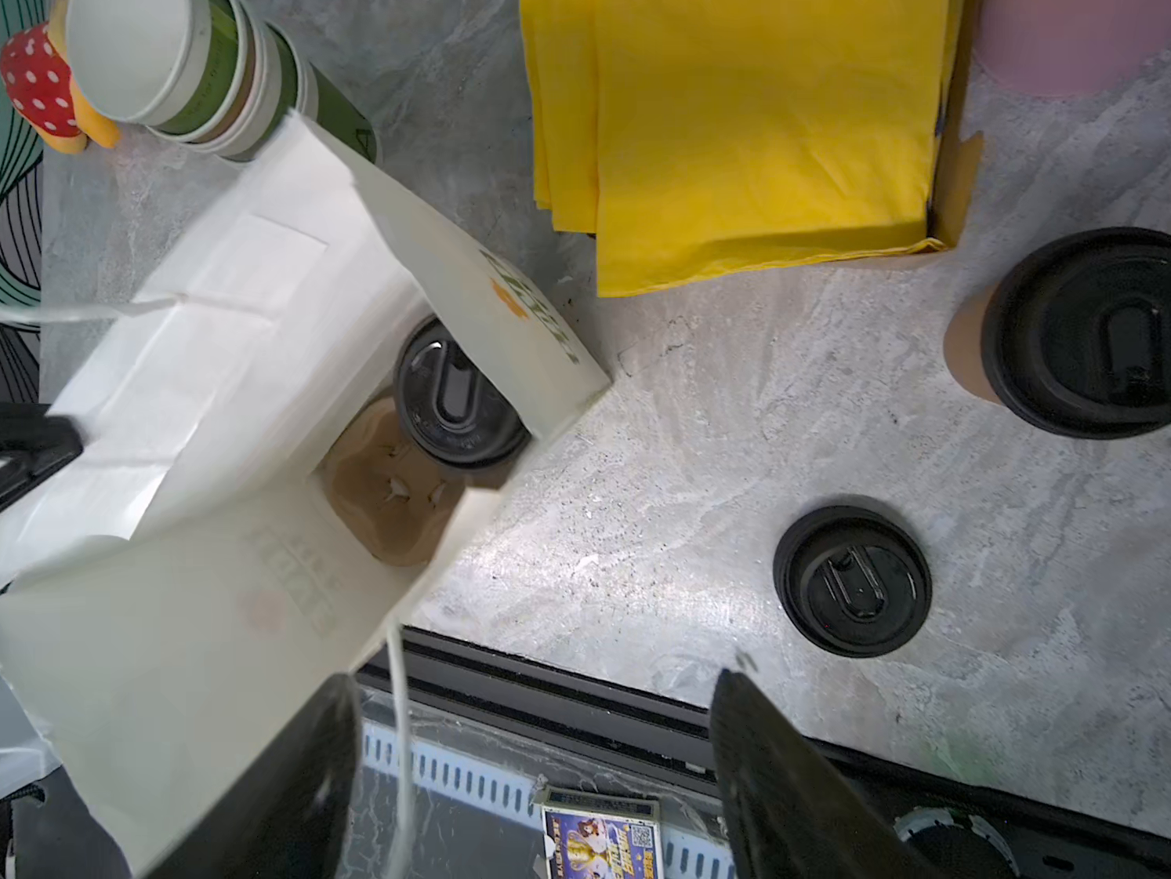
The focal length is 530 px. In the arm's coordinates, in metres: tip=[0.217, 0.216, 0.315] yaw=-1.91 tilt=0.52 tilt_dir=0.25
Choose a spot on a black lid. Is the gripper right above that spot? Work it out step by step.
Black lid: at (1110, 325)
Spot straight below the gripper: (655, 458)
Gap right in the picture ≈ 0.199 m
Gap up in the picture ≈ 0.076 m
Picture right, in the arm's axes = (cos(yaw), sin(yaw)) = (cos(-1.91), sin(-1.91)) = (-0.333, -0.943)
Picture up, in the arm's axes = (-sin(yaw), cos(yaw)) = (0.943, -0.333)
Move = gap right × picture right + gap up × picture up = 0.199 × (-0.333, -0.943) + 0.076 × (0.943, -0.333) = (0.005, -0.213) m
New position = tip + move = (0.217, 0.216) + (0.005, -0.213) = (0.222, 0.003) m
Length of the move = √(0.005² + (-0.213)²) = 0.213 m
Lined up (within 0.02 m)? 0.213 ≥ 0.02, so no
